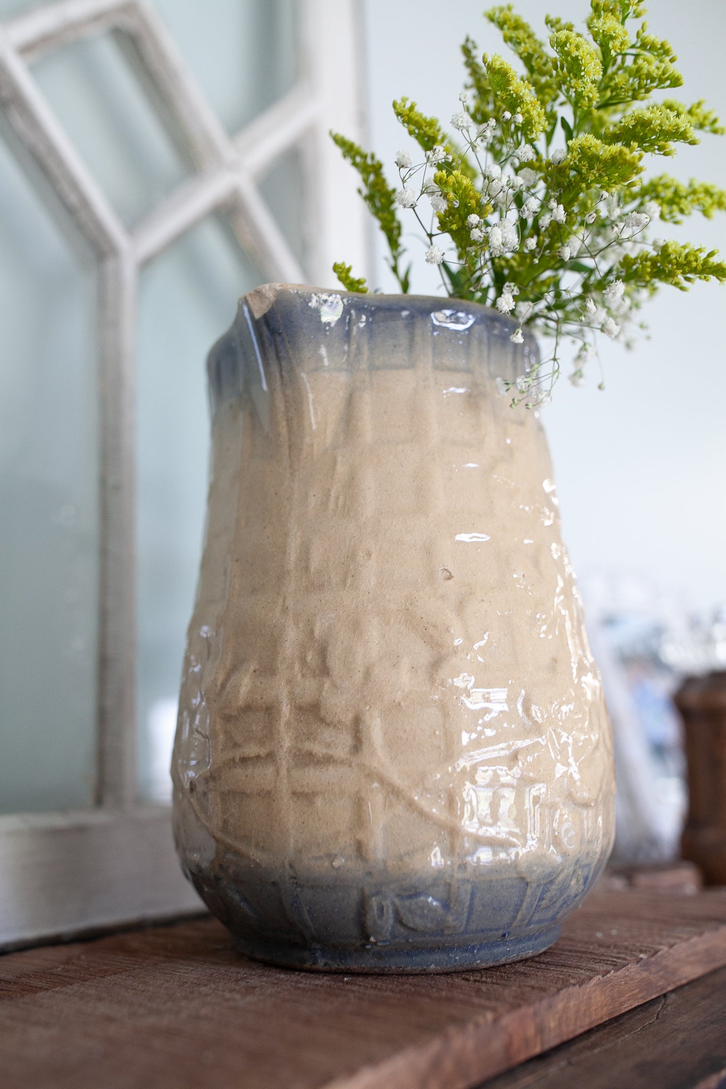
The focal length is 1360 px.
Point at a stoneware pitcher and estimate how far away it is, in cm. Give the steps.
Position in the image: (385, 649)
Edge pixels: (358, 295), (407, 970)
Size in pixels = √((407 - 358)² + (970 - 295)²) = 677 px
True size ≈ 21.5 cm
Distance from the camera = focal length · true size / size in pixels = 1360 · 21.5 / 677 = 43.2 cm
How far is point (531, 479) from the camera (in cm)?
46.1
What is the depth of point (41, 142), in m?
0.56
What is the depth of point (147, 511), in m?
0.59
